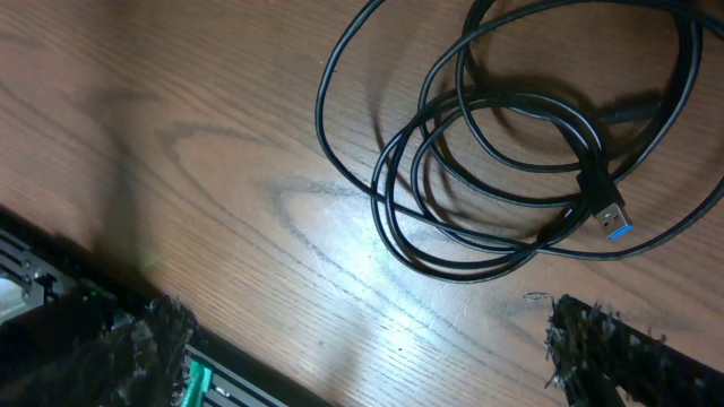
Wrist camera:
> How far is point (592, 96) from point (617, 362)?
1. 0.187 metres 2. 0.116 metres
1.
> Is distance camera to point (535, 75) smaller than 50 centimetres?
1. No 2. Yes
2.
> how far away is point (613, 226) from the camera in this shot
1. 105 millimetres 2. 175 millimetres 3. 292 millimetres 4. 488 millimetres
2.
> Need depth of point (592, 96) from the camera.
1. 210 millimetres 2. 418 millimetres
1.
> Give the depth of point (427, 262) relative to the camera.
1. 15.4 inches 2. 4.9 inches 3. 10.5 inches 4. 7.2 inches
3.
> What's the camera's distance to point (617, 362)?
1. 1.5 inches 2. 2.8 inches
2.
